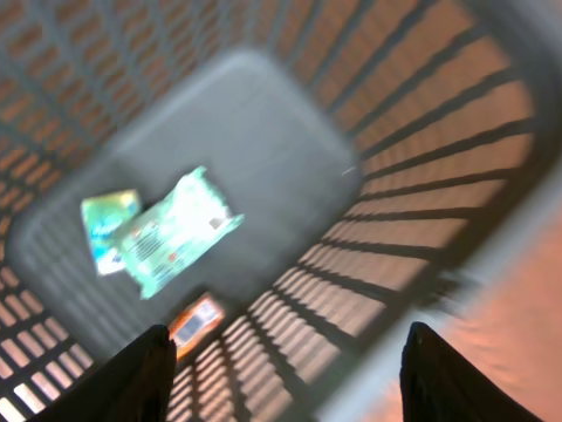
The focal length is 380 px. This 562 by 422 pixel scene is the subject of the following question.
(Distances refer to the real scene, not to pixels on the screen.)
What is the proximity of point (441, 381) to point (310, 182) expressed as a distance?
1.236 feet

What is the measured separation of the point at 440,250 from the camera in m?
0.221

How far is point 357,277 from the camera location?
0.901 feet

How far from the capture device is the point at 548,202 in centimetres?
19.8

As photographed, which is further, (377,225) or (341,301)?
(377,225)

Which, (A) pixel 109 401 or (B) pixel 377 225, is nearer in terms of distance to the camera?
(A) pixel 109 401

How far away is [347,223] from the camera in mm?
397

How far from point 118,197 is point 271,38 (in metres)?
0.238

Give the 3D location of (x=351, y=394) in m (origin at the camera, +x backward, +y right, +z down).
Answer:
(-0.179, 0.033, 0.086)

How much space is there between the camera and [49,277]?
0.382m

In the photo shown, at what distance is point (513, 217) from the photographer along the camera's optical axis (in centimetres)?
19.8

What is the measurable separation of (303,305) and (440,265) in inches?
4.88

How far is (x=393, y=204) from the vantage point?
0.340 meters

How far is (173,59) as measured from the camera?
37.0cm

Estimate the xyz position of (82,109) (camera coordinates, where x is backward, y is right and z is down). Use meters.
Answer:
(-0.330, -0.176, -0.090)

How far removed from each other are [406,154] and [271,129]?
15.6 cm

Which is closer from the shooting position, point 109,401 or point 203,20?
point 109,401
